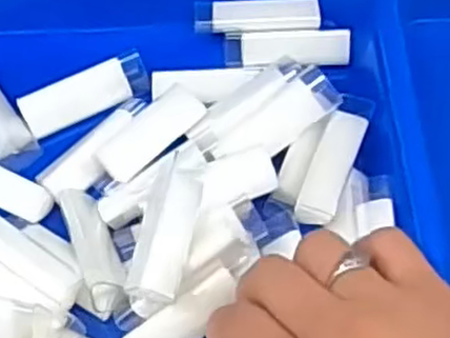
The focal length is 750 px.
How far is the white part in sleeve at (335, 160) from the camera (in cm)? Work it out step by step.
Edge pixels: (351, 112), (308, 225)
Real span ≈ 5.7 cm
Apparent span = √((351 - 308)² + (225 - 112)²) = 121 px
Distance from the camera = focal length × real span / apparent span = 750 × 5.7 / 121 = 35.3 cm
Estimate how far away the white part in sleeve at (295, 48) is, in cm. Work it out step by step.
Edge pixels: (239, 48), (351, 47)
Real span ≈ 5.8 cm
Apparent span = √((351 - 239)² + (48 - 47)²) = 112 px
Distance from the camera = focal length × real span / apparent span = 750 × 5.8 / 112 = 38.8 cm
